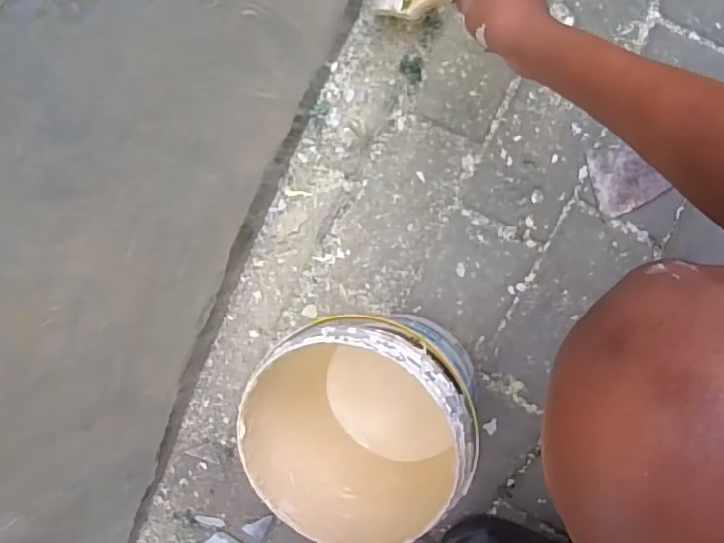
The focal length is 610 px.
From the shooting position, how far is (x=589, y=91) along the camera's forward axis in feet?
1.180

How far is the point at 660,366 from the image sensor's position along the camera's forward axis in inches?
7.37

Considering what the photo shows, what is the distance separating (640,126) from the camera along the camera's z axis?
1.079ft

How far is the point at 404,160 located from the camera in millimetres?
635

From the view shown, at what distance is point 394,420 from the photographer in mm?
682

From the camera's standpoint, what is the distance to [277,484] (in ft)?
1.782

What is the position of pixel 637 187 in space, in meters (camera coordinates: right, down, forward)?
(0.269, -0.077, 0.548)

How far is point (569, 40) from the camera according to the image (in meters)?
0.365

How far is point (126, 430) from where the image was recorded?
2.041 feet

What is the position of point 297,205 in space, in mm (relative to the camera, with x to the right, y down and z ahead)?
(-72, -73, 671)

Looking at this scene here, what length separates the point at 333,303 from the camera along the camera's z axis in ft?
2.231

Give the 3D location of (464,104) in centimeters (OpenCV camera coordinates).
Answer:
(10.6, -17.0, 60.3)

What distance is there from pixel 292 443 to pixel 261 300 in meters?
0.180
